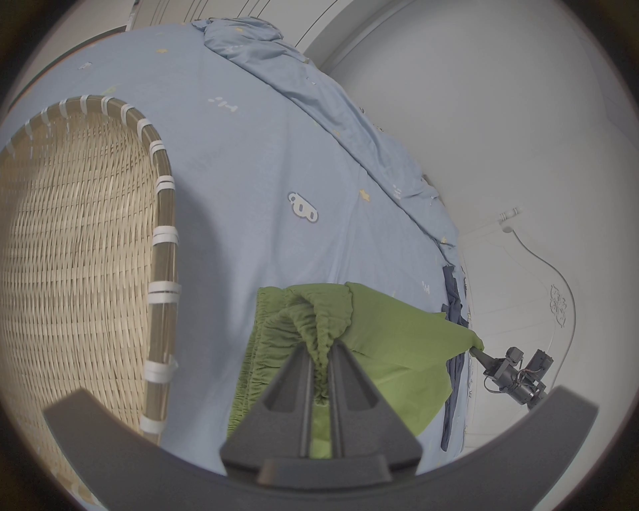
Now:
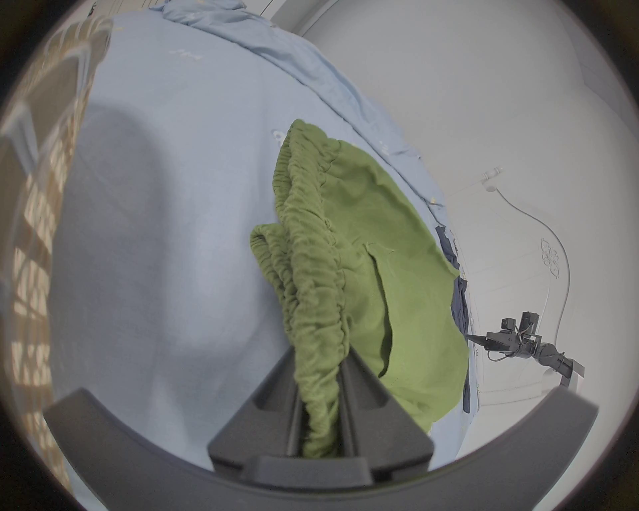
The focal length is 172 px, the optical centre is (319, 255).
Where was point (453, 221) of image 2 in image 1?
[466, 258]
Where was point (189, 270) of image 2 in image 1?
[223, 304]
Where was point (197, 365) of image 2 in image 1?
[219, 358]
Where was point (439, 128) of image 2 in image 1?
[463, 164]
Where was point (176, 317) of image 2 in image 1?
[212, 329]
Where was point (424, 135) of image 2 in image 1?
[447, 170]
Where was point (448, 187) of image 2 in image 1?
[466, 224]
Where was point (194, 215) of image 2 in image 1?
[228, 269]
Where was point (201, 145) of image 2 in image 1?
[234, 213]
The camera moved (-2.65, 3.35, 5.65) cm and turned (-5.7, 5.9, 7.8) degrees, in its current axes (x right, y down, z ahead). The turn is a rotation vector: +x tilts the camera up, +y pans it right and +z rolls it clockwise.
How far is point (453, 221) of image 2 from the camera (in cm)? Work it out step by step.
Same point in image 1: (466, 258)
Lens distortion: too large to triangulate
Estimated depth ≈ 100.2 cm
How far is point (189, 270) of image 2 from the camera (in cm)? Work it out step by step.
Same point in image 1: (223, 304)
Lens distortion: too large to triangulate
Estimated depth ≈ 7.4 cm
